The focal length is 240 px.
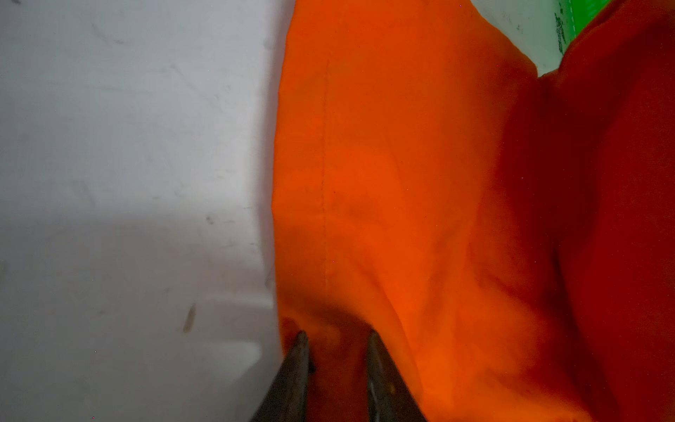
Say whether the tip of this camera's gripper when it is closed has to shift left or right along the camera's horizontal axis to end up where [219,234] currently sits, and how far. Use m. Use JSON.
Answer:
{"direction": "left", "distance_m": 0.042}

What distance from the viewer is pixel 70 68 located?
71 millimetres

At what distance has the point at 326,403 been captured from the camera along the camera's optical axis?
83mm

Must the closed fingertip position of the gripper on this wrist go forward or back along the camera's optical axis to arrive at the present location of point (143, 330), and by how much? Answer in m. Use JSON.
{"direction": "back", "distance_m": 0.019}

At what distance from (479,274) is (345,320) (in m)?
0.084

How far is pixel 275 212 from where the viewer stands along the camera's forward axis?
92 mm

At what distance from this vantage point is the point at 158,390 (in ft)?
0.247

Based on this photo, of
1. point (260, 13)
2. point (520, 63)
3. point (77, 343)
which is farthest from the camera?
point (520, 63)

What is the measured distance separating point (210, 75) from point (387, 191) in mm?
83

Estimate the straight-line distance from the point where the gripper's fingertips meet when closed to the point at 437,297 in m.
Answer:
0.054

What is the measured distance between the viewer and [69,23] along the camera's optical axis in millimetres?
72

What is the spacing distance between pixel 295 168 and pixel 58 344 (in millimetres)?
83

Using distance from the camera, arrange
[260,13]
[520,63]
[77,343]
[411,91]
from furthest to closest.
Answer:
[520,63] > [411,91] > [260,13] > [77,343]

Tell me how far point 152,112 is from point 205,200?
32mm

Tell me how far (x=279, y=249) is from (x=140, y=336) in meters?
0.049

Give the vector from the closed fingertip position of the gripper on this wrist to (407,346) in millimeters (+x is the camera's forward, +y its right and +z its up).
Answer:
(10, 32, -7)

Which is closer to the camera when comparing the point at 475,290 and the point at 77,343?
the point at 77,343

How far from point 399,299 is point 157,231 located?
9.7 cm

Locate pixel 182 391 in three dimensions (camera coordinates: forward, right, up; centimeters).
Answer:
(7.8, -5.1, -5.8)

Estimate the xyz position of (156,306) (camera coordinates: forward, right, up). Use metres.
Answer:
(0.077, -0.058, -0.031)

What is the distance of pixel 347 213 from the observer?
0.098 m

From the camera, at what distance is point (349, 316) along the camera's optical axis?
9.1 centimetres

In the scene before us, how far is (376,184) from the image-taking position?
0.344 ft

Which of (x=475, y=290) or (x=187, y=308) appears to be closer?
(x=187, y=308)

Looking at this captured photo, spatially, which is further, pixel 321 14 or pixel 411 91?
pixel 411 91

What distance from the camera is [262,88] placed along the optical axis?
98 mm

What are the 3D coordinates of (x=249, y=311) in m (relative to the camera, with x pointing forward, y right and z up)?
(0.090, -0.033, -0.038)
